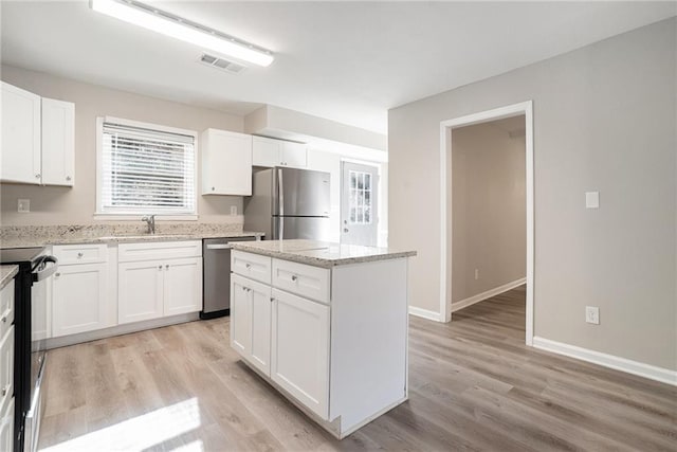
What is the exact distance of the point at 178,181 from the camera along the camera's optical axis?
3.89 metres

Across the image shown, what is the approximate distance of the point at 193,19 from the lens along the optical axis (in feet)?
7.35

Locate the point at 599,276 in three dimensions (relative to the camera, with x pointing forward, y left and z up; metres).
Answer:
(2.45, -1.92, -0.37)

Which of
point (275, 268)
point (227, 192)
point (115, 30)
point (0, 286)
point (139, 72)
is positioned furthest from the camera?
point (227, 192)

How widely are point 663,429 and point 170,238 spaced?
375 cm

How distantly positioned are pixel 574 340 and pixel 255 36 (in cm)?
333

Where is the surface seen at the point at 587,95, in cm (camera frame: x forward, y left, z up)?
(250, -187, 98)

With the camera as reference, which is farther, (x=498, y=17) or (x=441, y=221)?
(x=441, y=221)

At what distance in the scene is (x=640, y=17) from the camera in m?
2.15

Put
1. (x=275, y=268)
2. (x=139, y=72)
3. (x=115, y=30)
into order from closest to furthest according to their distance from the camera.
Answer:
(x=275, y=268) < (x=115, y=30) < (x=139, y=72)

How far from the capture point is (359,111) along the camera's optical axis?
13.5 ft

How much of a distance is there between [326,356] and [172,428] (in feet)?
2.92

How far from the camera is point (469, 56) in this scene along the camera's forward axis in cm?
269

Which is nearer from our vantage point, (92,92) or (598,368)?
(598,368)

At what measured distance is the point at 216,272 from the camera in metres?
3.55

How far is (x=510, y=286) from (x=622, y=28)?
3485 mm

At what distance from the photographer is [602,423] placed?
5.65 ft

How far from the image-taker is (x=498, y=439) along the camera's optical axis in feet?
5.26

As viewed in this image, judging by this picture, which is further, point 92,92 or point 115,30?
point 92,92

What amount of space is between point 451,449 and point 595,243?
188cm

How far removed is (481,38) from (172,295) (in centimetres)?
348

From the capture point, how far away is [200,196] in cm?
401

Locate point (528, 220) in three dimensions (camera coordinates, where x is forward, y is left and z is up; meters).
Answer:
(2.83, -1.61, 0.04)
